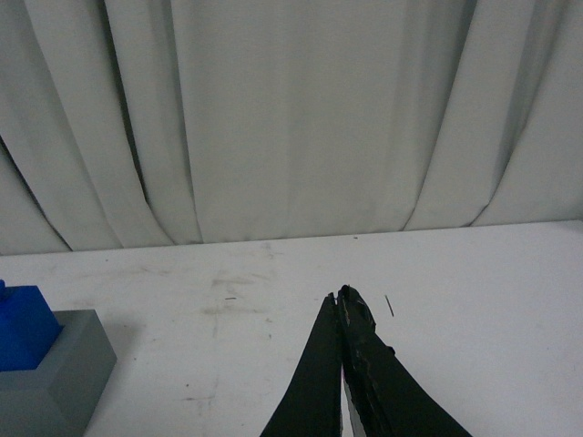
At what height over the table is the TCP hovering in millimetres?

I'd estimate 269 mm.

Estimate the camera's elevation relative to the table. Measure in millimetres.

It's 341 mm up.

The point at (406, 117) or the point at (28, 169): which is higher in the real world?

The point at (406, 117) is higher.

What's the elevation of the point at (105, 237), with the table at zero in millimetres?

It's 27 mm up.

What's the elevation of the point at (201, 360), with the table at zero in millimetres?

It's 0 mm up.

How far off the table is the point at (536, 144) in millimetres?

It's 160 mm up.

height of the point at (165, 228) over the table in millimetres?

It's 41 mm up.

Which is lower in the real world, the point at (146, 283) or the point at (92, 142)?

It's the point at (146, 283).

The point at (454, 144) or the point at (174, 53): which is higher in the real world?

It's the point at (174, 53).

